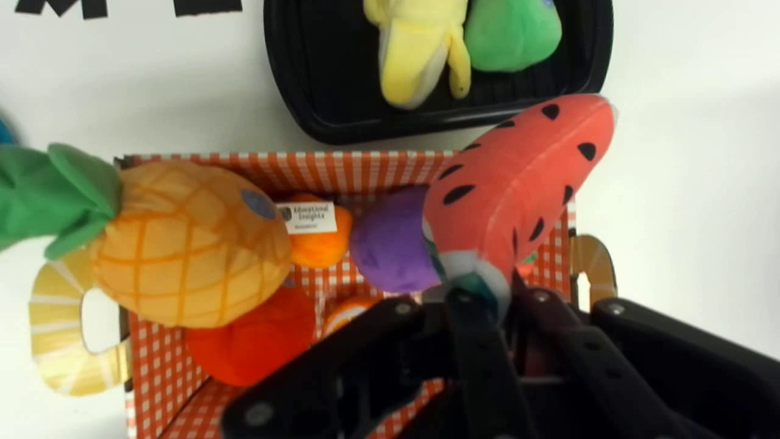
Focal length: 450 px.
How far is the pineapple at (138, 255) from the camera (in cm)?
21.7
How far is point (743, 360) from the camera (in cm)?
9.8
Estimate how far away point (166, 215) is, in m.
0.201
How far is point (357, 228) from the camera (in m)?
0.301
